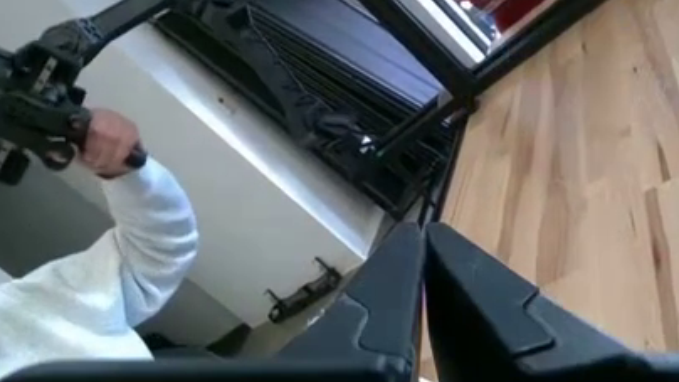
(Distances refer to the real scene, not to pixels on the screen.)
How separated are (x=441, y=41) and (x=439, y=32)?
0.014 meters

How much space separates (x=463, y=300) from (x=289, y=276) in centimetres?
252.7

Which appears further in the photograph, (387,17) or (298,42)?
(298,42)

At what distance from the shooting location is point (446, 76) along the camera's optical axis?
0.788m

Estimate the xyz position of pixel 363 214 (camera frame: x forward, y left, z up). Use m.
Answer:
(2.480, -0.115, -0.104)

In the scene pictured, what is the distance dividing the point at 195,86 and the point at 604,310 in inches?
82.01

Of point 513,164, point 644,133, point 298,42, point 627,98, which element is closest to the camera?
point 644,133

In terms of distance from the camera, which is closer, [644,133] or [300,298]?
[644,133]

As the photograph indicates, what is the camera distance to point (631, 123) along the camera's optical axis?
42.6 centimetres

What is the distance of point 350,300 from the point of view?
72 millimetres

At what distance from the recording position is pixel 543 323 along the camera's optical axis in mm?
65

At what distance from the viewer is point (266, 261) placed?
8.302ft

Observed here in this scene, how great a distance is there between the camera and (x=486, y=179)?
57.1 cm

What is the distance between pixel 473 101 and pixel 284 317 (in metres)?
2.106

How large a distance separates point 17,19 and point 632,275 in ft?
7.551

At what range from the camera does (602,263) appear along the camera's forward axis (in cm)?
34.8

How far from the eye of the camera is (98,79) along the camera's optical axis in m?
2.188

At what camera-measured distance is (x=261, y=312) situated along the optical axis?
2.753 m

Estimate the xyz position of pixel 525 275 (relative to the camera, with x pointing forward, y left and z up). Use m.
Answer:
(0.408, -0.141, -0.063)

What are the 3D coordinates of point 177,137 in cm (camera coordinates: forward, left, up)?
(224.1, 65.3, 22.1)

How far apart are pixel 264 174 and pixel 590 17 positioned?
1.698 meters

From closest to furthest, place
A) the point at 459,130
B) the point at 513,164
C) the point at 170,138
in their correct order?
the point at 513,164, the point at 459,130, the point at 170,138
